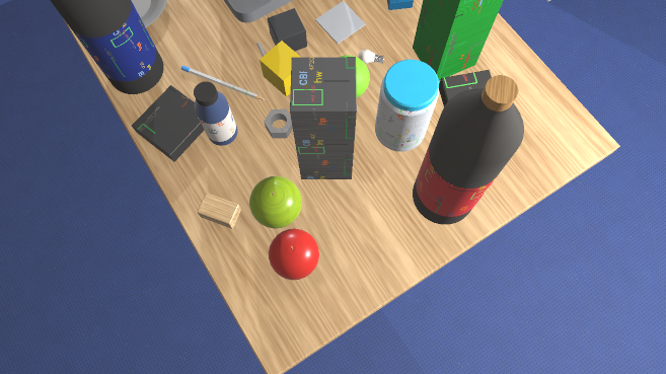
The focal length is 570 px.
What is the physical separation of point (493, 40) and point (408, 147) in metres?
0.243

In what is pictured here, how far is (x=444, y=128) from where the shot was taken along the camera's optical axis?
602 millimetres

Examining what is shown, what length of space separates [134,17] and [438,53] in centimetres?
42.6

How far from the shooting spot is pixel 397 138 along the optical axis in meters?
0.802

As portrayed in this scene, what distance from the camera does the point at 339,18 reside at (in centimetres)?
92.5

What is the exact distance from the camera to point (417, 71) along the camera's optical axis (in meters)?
0.731

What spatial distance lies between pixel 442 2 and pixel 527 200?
11.91 inches

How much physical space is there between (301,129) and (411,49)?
32.3 cm

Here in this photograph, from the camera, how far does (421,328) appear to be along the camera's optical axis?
160.7 cm

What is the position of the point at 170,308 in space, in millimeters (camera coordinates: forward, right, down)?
(1626, -460, 345)

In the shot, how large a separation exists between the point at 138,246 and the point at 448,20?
4.094 ft

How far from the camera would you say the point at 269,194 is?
0.760 meters

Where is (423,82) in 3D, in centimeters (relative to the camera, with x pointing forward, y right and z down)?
(72.6, 11.4, -13.2)

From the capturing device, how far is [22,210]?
5.654 ft

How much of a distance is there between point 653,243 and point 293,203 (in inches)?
52.94

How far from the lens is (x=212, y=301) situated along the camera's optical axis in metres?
1.632

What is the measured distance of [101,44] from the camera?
2.470 ft

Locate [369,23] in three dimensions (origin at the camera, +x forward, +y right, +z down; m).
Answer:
(0.925, 0.059, -0.265)
